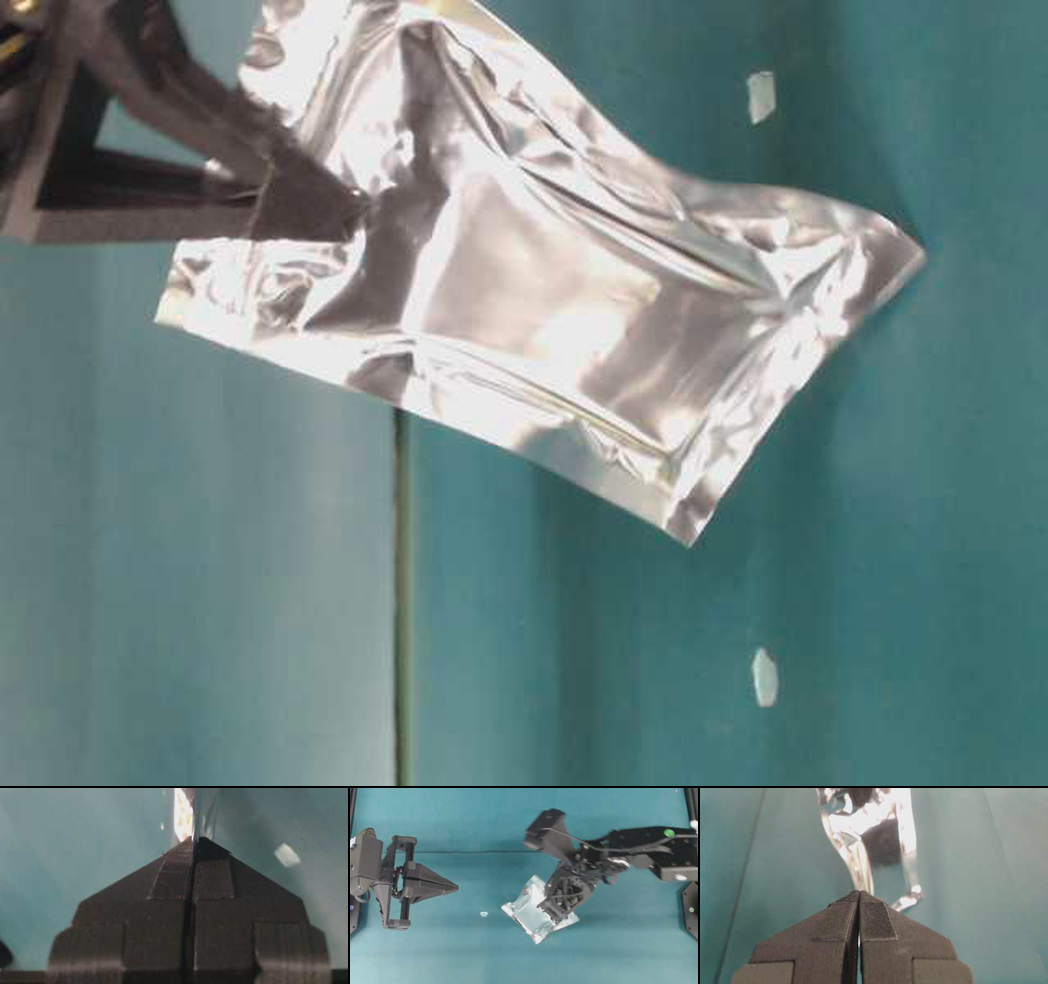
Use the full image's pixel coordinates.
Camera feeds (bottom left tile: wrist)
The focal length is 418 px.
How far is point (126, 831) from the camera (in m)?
0.320
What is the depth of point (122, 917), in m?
0.085
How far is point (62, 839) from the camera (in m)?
0.338
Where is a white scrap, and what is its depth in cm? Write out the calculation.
Position in the image: (287, 855)
Edges: (278, 846), (295, 865)
Span in the image = sqrt((295 - 278)^2 + (865 - 846)^2) = 25 px
True span ≈ 1.8 cm
Depth = focal length * true span / span in the image = 418 * 1.8 / 25 = 30.1 cm
